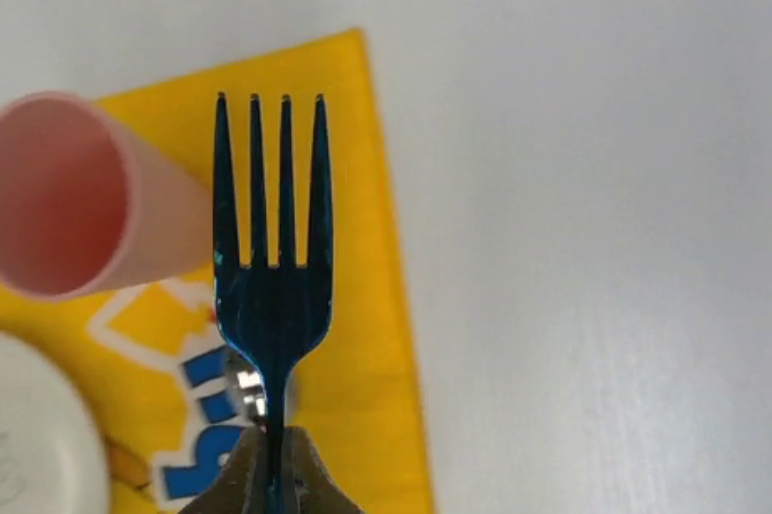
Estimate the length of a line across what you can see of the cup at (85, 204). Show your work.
True span: about 8.2 cm
Endpoints: (62, 93), (103, 289)
Apparent span = sqrt((103 - 62)^2 + (289 - 93)^2) = 200 px
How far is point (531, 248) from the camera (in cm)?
34.5
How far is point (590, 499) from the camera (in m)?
0.347
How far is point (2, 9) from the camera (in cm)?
41.9
